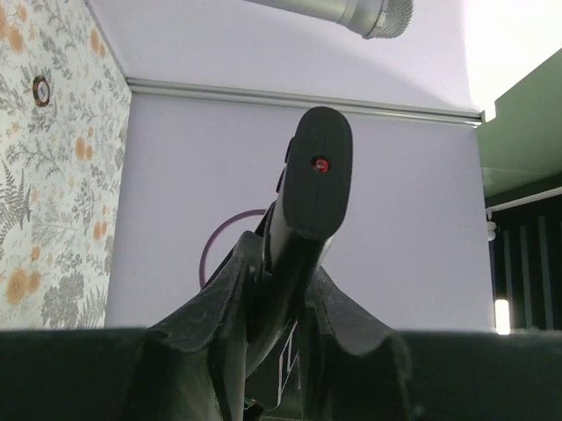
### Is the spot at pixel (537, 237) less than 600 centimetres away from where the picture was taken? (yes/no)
Yes

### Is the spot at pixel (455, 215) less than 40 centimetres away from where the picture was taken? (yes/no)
No

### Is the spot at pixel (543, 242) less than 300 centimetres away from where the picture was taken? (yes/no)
Yes

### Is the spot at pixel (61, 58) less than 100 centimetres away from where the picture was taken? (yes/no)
Yes

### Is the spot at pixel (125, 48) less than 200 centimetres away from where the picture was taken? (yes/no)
Yes

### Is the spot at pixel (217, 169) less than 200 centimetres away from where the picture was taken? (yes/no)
Yes

